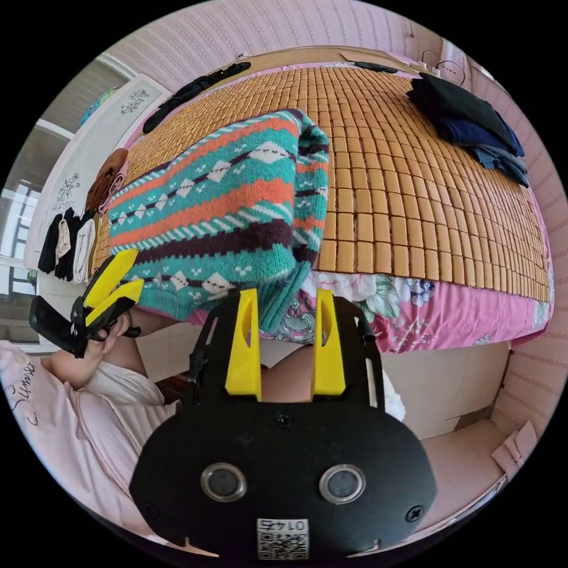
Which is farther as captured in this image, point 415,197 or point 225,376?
point 415,197

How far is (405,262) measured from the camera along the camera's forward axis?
0.551 ft

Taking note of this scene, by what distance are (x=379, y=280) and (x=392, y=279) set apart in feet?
0.056

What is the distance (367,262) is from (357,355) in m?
0.144

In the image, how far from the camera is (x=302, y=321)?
0.681 ft

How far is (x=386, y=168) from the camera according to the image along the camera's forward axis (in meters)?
0.178

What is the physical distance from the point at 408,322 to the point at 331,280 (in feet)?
0.369

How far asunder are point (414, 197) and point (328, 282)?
176 mm

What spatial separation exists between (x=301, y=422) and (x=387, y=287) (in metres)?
0.183

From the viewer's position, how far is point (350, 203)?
0.191 meters

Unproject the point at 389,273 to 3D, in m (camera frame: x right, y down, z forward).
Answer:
(0.124, -0.019, 0.175)

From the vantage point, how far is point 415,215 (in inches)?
6.55

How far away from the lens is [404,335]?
0.174 m

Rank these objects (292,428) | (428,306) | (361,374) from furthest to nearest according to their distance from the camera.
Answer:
(428,306) → (361,374) → (292,428)

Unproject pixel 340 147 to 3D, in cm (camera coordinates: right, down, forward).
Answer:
(8.9, -23.0, 20.0)

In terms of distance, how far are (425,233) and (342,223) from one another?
114 mm

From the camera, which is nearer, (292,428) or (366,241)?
(292,428)

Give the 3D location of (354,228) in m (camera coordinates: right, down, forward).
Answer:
(0.087, -0.077, 0.192)

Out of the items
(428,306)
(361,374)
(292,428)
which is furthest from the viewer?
(428,306)

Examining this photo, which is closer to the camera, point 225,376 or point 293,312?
point 225,376

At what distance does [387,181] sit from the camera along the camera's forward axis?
178mm

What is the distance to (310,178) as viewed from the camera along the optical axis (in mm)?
178

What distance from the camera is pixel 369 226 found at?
0.600 feet
